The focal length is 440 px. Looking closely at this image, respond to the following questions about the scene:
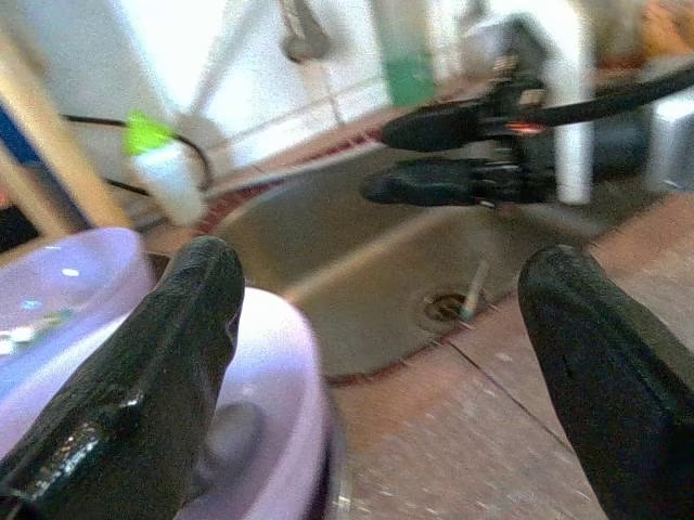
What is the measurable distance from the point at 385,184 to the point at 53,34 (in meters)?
0.395

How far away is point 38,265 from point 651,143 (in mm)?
375

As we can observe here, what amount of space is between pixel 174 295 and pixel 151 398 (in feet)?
0.065

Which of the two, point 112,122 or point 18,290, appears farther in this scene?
point 112,122

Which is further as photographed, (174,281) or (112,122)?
(112,122)

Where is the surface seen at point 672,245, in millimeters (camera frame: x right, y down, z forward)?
(174, -8, 233)

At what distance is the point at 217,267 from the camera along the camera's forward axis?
8.7cm

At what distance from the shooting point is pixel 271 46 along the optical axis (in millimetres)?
513

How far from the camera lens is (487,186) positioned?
0.219 m

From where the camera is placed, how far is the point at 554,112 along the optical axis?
0.179 meters

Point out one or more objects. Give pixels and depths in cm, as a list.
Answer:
- sink drain [445, 307]: 47.8 cm

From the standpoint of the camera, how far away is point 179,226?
0.448 m

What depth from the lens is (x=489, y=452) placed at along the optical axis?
0.174m

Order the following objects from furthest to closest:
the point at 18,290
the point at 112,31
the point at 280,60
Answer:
the point at 280,60
the point at 112,31
the point at 18,290

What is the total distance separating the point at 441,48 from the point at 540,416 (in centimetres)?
56.7

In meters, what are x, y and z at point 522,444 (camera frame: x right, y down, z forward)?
(0.069, 0.074, 0.173)

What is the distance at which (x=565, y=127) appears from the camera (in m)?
0.183

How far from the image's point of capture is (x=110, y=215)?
377mm
